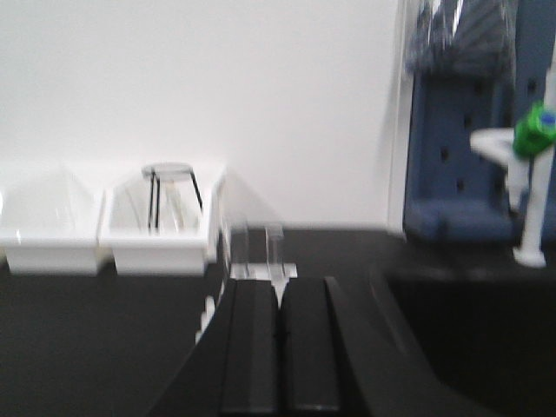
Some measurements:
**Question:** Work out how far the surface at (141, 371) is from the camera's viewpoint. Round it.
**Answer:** 0.42 metres

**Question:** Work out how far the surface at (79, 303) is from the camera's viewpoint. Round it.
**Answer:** 0.55 metres

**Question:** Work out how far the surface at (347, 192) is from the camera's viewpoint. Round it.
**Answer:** 0.83 metres

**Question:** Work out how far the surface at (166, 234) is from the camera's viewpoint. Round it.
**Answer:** 0.61 metres

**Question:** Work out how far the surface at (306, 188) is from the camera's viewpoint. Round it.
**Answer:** 0.83 metres

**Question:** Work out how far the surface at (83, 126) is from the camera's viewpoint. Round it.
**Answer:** 0.80 metres

